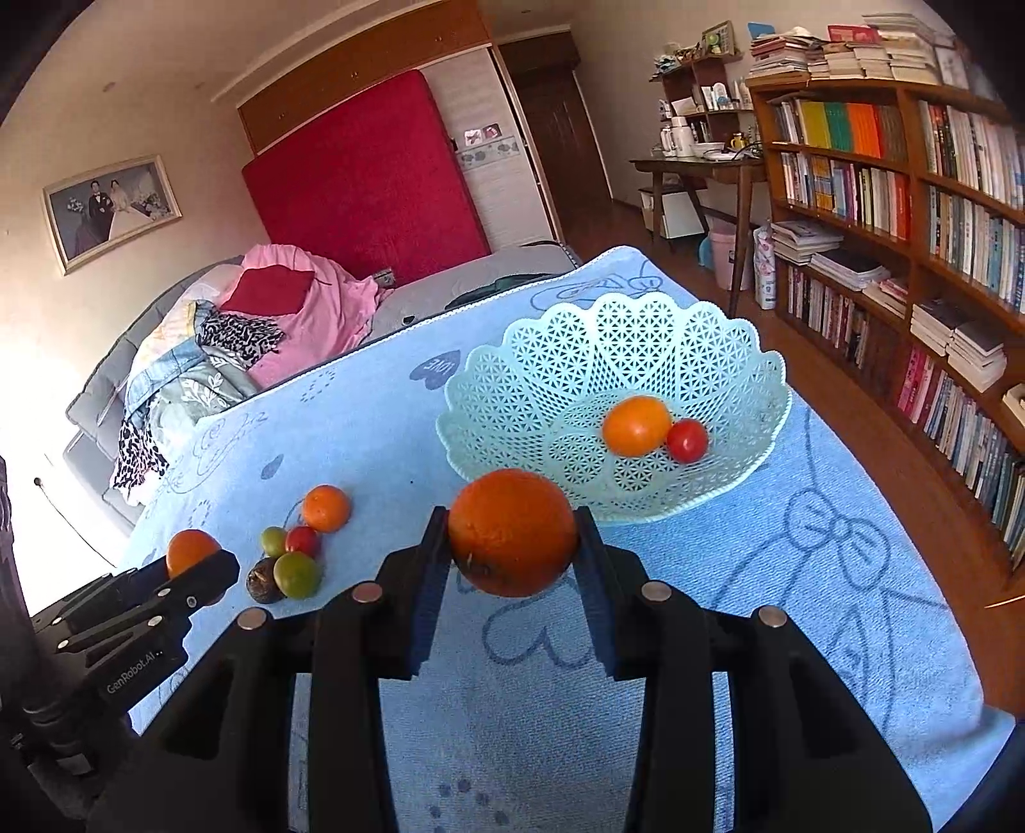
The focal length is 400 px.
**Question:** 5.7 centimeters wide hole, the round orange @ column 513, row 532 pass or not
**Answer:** yes

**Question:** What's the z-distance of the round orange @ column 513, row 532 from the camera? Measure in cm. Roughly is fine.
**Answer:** 10 centimeters or so.

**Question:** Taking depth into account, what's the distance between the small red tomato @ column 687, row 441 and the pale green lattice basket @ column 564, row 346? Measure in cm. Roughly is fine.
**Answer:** Approximately 14 centimeters.

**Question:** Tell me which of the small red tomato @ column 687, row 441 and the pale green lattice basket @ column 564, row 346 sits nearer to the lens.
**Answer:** The small red tomato sits closer.

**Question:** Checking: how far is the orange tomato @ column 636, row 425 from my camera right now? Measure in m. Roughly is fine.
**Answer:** 0.22 meters or so.

